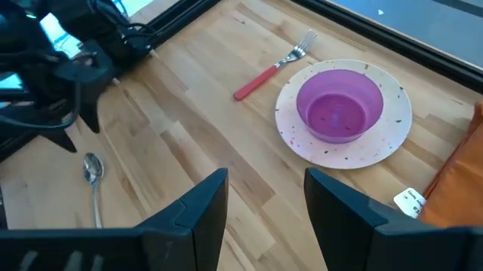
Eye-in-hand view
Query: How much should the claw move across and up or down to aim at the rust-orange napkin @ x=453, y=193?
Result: Right: 24.9 cm, down: 11.6 cm.
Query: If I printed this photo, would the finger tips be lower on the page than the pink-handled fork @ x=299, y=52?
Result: Yes.
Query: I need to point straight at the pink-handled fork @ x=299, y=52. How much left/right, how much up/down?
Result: Right: 10.1 cm, up: 4.2 cm.
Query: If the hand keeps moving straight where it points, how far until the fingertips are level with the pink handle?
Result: ~39.0 cm.
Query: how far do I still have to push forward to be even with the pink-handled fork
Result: ~43.4 cm.
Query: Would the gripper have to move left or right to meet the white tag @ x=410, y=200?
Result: Right.
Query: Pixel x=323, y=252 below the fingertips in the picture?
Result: Yes.
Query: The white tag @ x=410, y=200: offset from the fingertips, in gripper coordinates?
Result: Right: 20.3 cm, down: 13.2 cm, forward: 16.9 cm.
